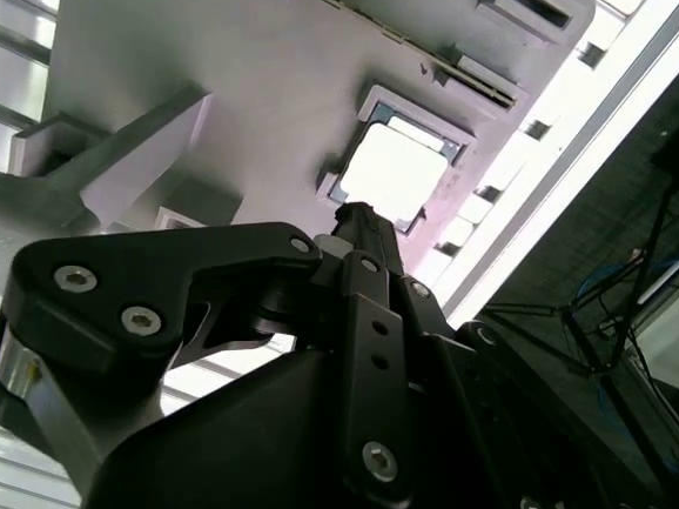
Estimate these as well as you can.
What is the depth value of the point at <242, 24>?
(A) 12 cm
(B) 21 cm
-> (B)
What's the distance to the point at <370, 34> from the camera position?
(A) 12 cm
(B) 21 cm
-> (B)
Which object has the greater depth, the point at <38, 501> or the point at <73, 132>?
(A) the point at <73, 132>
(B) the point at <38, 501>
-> (B)
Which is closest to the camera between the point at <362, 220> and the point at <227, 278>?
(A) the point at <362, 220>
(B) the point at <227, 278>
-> (B)
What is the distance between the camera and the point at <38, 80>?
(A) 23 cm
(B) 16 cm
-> (A)
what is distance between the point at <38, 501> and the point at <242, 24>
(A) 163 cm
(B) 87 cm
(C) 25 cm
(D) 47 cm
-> (D)
